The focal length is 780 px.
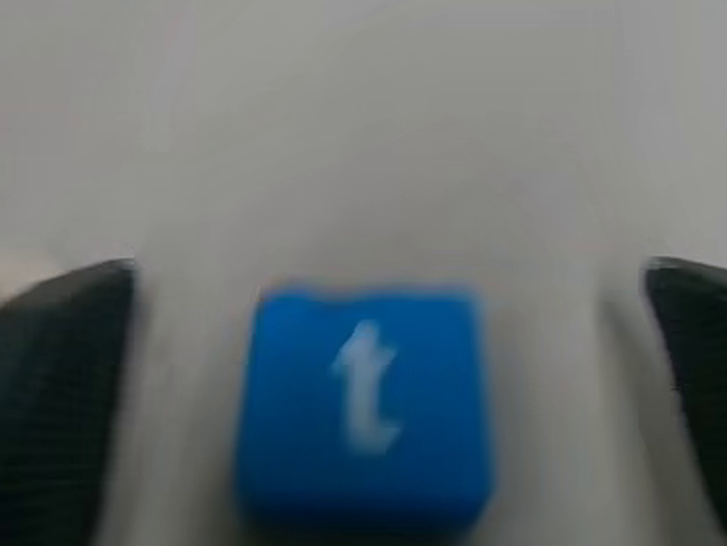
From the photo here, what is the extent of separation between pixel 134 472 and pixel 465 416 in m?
0.042

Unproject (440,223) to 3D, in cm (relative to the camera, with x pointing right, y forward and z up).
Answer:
(1.2, 12.4, 0.8)

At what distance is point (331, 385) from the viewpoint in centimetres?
9.6

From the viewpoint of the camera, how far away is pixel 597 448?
105 millimetres

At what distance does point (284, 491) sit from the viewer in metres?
0.088

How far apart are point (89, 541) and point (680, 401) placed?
0.068 metres

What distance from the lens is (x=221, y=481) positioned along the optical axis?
0.328 feet

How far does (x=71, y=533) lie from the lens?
76mm

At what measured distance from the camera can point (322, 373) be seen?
0.317 feet

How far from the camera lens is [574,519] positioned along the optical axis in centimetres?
9.9

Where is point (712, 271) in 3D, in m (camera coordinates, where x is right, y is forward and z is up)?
(0.040, 0.093, 0.000)

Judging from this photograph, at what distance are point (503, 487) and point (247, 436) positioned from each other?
34mm

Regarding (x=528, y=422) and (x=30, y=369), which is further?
(x=528, y=422)

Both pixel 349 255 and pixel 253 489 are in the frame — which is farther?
pixel 349 255

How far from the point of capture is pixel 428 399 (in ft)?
0.311

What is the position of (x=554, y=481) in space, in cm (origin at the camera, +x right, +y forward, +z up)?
(2.4, 10.2, -2.6)

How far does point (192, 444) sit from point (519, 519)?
4.2cm

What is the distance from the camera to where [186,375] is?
4.26 inches

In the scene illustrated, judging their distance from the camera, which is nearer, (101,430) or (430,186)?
(101,430)

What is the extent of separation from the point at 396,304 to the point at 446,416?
16mm
